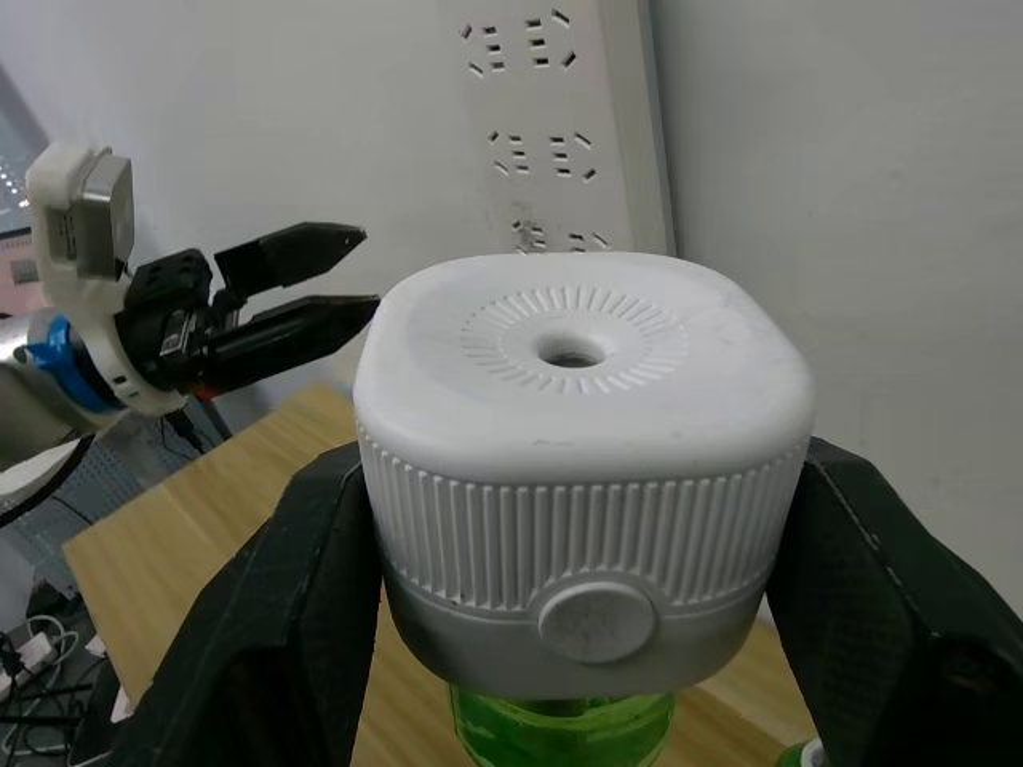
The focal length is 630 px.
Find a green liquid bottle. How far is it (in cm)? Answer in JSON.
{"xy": [560, 727], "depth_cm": 8.8}
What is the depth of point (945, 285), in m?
0.213
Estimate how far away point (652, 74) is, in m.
0.232
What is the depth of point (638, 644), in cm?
7.2
